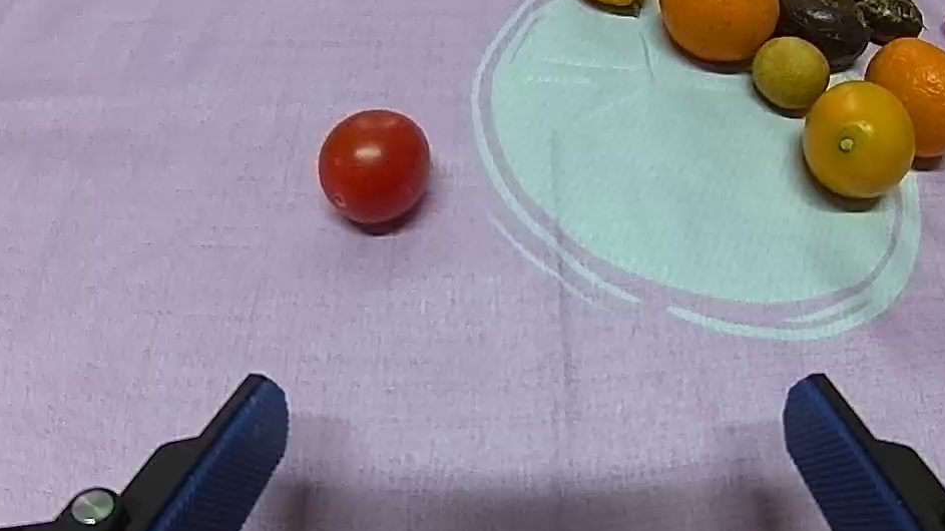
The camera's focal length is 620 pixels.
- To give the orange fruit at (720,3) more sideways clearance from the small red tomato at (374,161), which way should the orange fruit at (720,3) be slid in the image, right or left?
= right
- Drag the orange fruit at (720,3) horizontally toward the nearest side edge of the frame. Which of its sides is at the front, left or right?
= right
